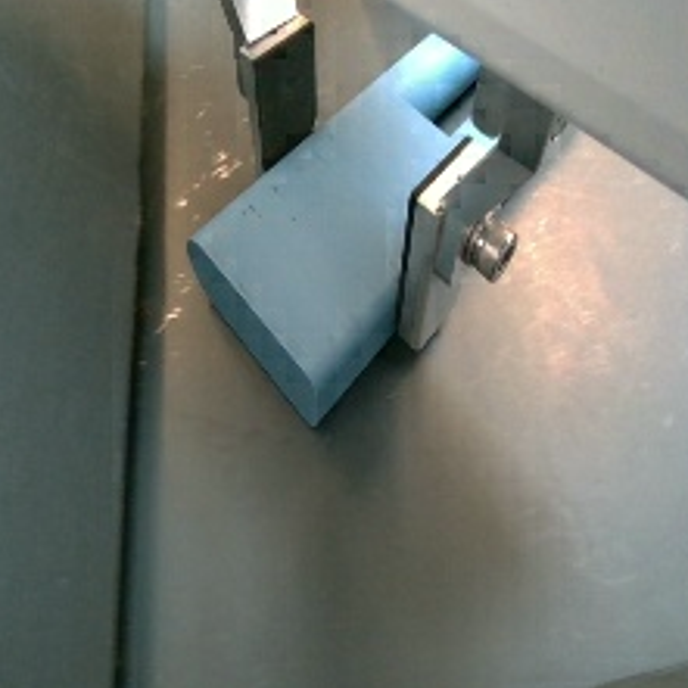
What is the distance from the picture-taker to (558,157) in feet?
0.583

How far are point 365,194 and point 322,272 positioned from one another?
1.06 inches

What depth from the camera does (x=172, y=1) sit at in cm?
20.5

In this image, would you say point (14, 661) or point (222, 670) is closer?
point (14, 661)

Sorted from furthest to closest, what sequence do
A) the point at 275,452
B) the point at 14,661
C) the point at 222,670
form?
the point at 275,452 > the point at 222,670 > the point at 14,661

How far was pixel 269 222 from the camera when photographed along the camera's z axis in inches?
5.68

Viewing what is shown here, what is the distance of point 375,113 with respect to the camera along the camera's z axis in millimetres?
167

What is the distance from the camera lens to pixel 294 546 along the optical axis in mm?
117

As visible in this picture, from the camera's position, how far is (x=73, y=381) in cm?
11.1

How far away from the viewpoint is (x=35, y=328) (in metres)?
0.108

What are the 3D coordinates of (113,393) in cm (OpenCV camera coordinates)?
(-5.7, 0.9, 11.7)

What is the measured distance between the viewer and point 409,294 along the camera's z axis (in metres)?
0.132

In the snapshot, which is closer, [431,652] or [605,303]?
[431,652]

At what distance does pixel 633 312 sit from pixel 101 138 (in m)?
0.167

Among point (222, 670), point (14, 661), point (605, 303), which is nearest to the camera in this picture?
point (14, 661)

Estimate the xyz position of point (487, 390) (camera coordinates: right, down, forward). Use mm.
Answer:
(40, 10, 137)

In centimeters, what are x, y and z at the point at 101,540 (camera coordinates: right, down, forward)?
(-5.3, 3.2, 10.3)

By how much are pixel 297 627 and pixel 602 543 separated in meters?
0.076

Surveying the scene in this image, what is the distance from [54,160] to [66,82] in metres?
0.025

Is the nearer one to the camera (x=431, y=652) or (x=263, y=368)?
(x=431, y=652)

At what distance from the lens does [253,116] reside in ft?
0.500

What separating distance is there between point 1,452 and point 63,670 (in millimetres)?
34

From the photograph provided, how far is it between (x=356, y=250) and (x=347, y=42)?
0.093 meters
